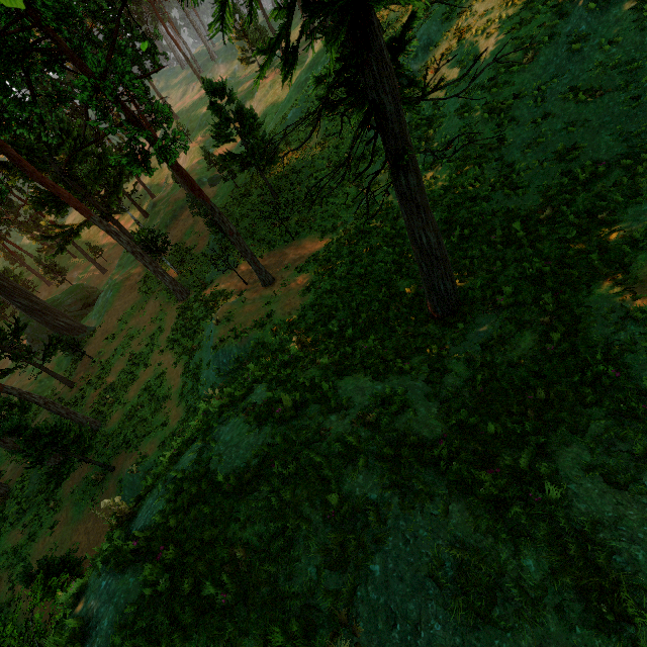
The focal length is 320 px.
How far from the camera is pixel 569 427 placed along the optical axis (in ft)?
18.5

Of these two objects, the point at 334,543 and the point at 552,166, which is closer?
the point at 334,543

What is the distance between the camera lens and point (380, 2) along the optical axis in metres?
5.14

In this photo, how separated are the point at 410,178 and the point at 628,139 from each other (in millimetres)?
7052

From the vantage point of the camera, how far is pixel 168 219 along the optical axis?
39.5 meters

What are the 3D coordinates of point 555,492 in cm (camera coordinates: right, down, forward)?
(299, 218, 416)

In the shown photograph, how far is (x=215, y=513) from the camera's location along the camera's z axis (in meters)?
5.98

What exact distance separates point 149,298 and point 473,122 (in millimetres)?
29800

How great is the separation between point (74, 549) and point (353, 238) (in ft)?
71.8

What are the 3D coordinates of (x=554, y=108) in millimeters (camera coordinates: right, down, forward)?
(8056, -7491, 11281)

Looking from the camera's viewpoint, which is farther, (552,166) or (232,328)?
(232,328)

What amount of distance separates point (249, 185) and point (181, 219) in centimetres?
1245

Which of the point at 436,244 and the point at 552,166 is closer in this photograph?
the point at 436,244

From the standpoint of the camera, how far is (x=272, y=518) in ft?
17.5

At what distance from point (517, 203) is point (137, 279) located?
1387 inches

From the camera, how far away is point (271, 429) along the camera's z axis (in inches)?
285

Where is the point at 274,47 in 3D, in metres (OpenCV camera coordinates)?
(-0.61, -3.47, 4.05)

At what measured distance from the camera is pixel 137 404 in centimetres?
2202

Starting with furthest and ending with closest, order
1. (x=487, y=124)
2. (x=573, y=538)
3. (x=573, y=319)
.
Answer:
(x=487, y=124)
(x=573, y=319)
(x=573, y=538)

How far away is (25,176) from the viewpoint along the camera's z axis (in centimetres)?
2664

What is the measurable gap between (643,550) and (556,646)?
4.79 ft

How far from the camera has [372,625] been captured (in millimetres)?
3873

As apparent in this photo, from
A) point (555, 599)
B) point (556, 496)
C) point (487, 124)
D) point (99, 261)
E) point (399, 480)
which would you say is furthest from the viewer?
point (99, 261)
